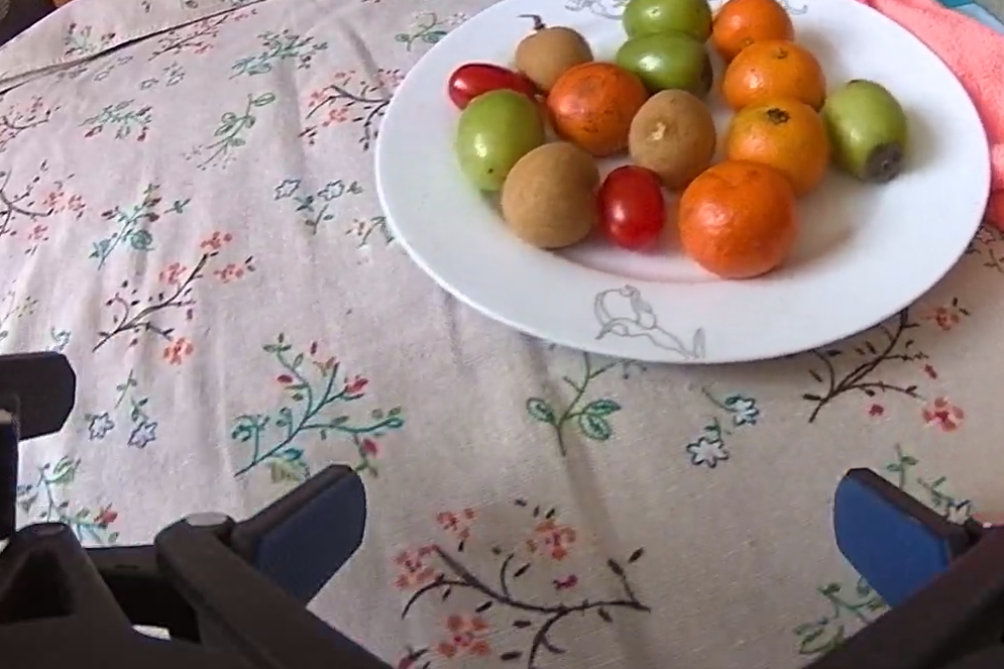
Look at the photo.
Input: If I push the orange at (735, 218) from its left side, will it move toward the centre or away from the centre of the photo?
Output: away from the centre
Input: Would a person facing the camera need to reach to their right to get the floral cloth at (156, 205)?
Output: yes
